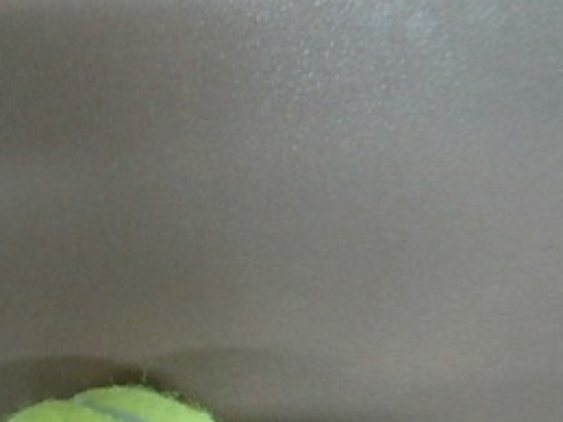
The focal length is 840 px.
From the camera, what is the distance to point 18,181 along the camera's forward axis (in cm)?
16.3

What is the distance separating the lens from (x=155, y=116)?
0.542ft

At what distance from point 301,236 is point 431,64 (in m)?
0.04

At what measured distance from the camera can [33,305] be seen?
0.17 m

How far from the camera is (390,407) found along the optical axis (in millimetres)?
186

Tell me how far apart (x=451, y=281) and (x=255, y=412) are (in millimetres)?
50

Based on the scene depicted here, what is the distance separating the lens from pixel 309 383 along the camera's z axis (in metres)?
0.18

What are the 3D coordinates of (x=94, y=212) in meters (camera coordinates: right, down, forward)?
(-0.038, 0.000, 0.167)

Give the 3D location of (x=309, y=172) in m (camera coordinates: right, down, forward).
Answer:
(0.005, -0.008, 0.173)

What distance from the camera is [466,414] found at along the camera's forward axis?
189 mm

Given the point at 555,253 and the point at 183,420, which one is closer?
the point at 183,420

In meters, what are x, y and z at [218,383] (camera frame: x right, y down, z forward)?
(-0.014, 0.037, 0.179)

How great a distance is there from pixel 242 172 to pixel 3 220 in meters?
0.05

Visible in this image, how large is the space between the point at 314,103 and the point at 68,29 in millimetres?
50

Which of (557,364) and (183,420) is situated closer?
(183,420)

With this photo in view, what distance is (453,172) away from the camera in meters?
0.18

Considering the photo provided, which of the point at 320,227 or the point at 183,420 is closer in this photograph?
the point at 183,420

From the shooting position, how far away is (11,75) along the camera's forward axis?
15.9 cm

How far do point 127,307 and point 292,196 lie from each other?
0.04 metres

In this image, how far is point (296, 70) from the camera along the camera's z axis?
0.17 m

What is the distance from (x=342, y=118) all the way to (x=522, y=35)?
3.9 cm
